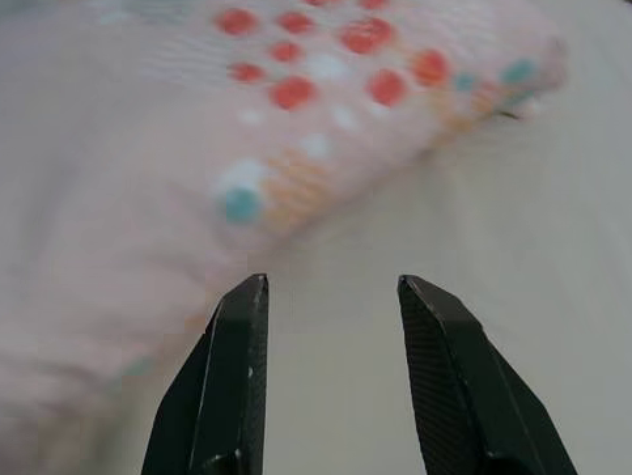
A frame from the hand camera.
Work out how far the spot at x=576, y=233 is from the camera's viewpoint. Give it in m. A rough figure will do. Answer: 0.47 m
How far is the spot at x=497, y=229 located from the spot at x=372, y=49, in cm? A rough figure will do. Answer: 18 cm
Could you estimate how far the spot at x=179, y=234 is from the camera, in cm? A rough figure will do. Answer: 31 cm
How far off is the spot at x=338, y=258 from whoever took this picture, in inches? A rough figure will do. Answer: 16 in
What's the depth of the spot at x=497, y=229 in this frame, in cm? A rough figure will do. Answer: 46 cm
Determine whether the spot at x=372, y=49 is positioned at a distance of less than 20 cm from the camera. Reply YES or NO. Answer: NO
